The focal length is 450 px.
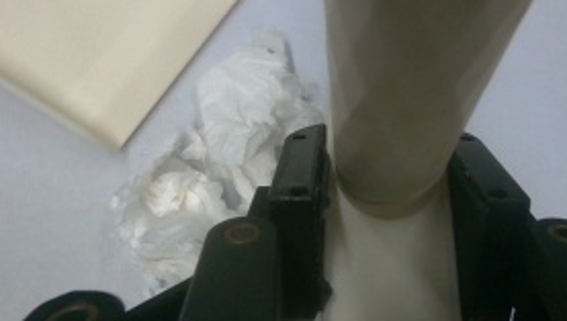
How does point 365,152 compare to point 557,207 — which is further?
point 557,207

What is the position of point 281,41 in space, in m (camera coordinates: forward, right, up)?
(0.217, -0.001, 0.058)

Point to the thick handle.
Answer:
(432, 27)

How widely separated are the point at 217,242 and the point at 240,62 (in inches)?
5.45

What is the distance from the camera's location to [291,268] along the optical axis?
0.262ft

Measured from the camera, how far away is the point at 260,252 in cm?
6.9

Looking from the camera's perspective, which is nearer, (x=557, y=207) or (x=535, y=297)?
(x=535, y=297)

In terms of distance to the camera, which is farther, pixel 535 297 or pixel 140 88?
pixel 140 88

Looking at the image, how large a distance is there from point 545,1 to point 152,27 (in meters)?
0.224

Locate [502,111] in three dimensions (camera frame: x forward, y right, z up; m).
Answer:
(0.226, 0.118, 0.026)

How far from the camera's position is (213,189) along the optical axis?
0.591 ft

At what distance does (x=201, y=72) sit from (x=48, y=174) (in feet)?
0.247

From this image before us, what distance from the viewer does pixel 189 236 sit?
0.181m

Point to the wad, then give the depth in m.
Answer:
(209,150), 0.189 m

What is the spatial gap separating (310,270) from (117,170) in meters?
0.137

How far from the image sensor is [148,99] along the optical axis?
0.202 m

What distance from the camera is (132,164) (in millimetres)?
195

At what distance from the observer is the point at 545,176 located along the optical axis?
8.72 inches

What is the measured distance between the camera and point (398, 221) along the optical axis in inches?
3.35
